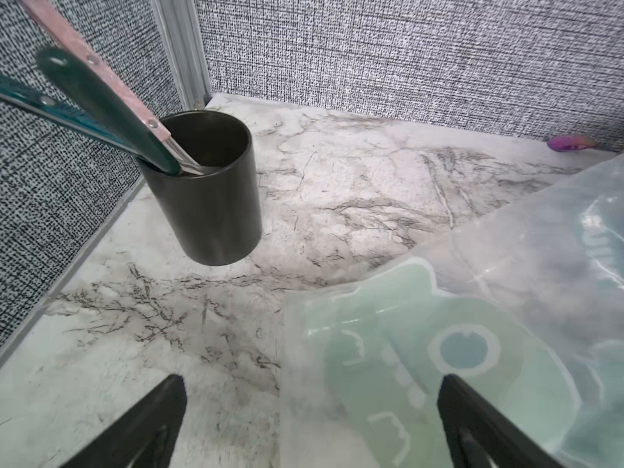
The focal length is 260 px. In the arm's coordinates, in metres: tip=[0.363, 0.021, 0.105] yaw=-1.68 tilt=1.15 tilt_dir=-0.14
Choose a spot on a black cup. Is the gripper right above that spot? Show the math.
Black cup: at (208, 210)
Where the gripper would land: (296, 421)
Error right in the picture ~ -0.069 m
Error up in the picture ~ 0.113 m
Picture right, in the arm's axes = (cos(yaw), sin(yaw)) = (cos(-1.68), sin(-1.68)) = (-0.109, -0.994)
Picture up, in the arm's axes = (-sin(yaw), cos(yaw)) = (0.994, -0.109)
Move = error right * picture right + error up * picture up = -0.069 * (-0.109, -0.994) + 0.113 * (0.994, -0.109) = (0.120, 0.056) m
New position = tip + move = (0.363, 0.021) + (0.120, 0.056) = (0.483, 0.077) m
Distance to move = sqrt(0.120**2 + 0.056**2) = 0.132 m
Lined up (within 0.02 m)? 0.132 >= 0.02, so no
